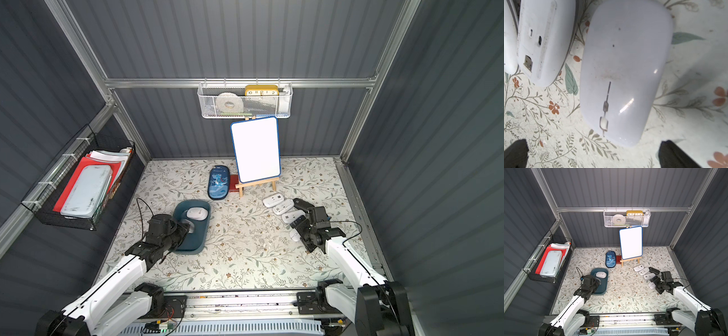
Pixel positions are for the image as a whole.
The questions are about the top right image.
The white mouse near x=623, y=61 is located 5.5 centimetres from the end effector's fingertips.
